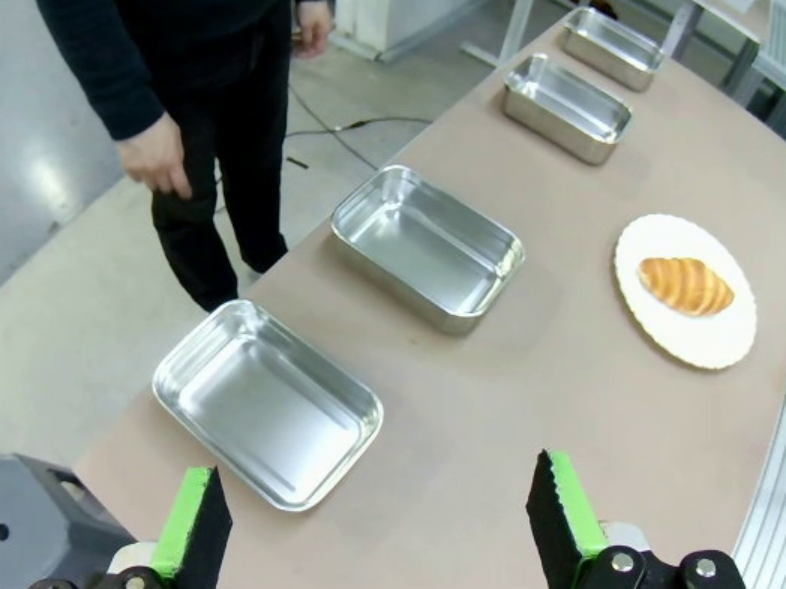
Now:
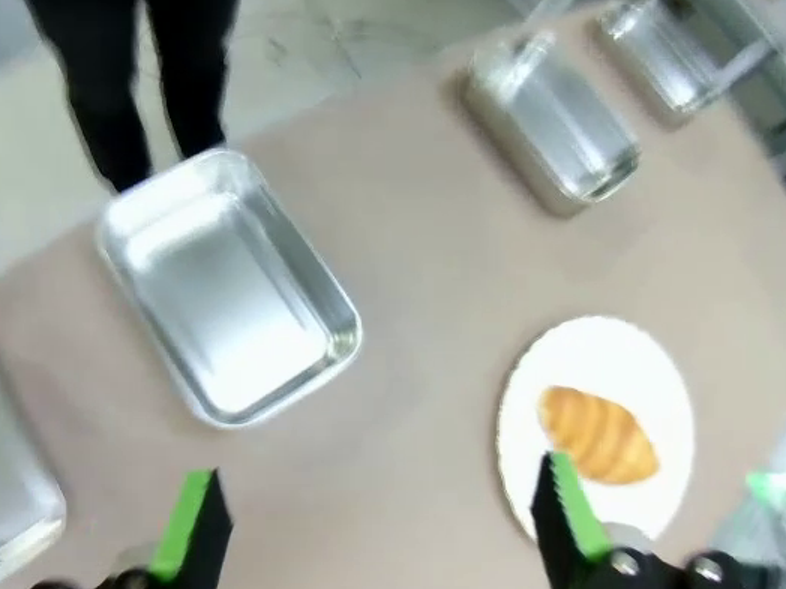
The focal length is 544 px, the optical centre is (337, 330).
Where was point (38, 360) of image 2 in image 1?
[298, 336]
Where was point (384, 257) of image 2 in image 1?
[503, 215]
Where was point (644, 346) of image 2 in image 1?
[687, 225]
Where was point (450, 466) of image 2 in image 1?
[604, 328]
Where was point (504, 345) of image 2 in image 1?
[600, 247]
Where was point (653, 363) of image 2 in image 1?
[698, 233]
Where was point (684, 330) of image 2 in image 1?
[709, 211]
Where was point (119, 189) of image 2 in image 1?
[211, 306]
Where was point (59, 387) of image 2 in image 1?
[322, 349]
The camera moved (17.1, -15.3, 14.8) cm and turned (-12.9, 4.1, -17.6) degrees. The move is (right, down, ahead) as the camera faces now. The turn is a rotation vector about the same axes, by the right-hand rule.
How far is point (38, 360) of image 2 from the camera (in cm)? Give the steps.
Same point in image 1: (298, 336)
Lens distortion: too large to triangulate
Depth by eye ≈ 37.4 cm
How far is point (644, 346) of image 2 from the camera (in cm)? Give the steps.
Same point in image 1: (687, 225)
Lens distortion: too large to triangulate
Depth by eye ≈ 47.2 cm
